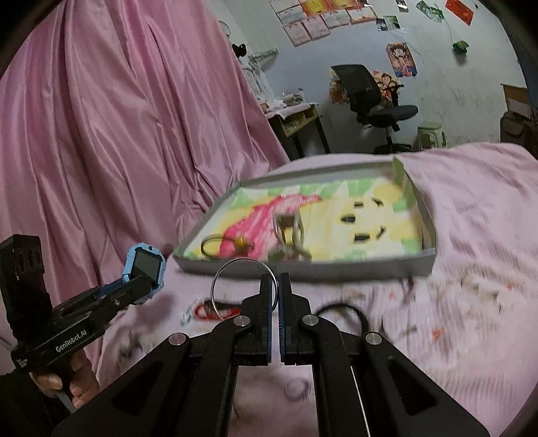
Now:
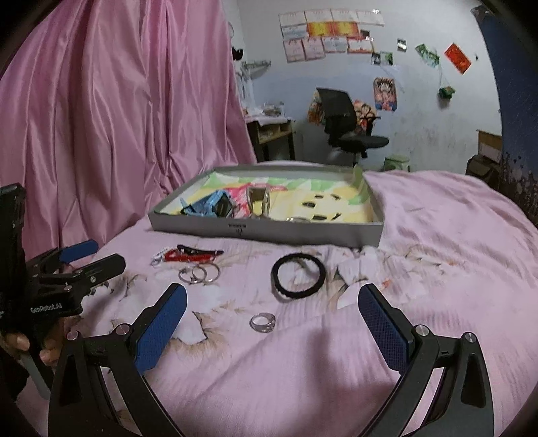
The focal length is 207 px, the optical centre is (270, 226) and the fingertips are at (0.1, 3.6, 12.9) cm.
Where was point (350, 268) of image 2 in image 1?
[397, 322]
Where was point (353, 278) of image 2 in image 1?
[400, 333]
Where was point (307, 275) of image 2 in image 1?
[349, 326]
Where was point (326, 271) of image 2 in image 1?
[370, 326]
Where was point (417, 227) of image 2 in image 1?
[472, 235]
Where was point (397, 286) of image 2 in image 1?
[449, 339]
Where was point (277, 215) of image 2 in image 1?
[313, 241]
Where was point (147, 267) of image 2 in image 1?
[176, 328]
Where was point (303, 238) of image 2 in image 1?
[343, 275]
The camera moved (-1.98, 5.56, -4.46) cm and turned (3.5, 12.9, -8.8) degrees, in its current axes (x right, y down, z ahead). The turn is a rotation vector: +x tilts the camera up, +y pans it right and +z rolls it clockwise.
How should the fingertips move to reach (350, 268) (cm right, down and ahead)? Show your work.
In image 1: (397, 322)
Lens distortion: too large to triangulate
Depth ≈ 18.6 cm
Right of the camera ≈ 7.8 cm
Down from the camera ≈ 4.0 cm
Offset = (right, down, depth) - fingertips = (7.8, 4.0, 18.6) - (0.1, 3.6, 12.9) = (7.7, 0.4, 5.7) cm
Between the fingers? no
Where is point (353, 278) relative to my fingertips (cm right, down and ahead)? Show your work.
In image 1: (400, 333)
Lens distortion: too large to triangulate
Depth ≈ 18.0 cm
Right of the camera ≈ 7.9 cm
Down from the camera ≈ 4.9 cm
Offset = (right, down, depth) - fingertips = (7.9, 4.9, 18.0) - (0.1, 3.6, 12.9) = (7.8, 1.3, 5.1) cm
Between the fingers? no
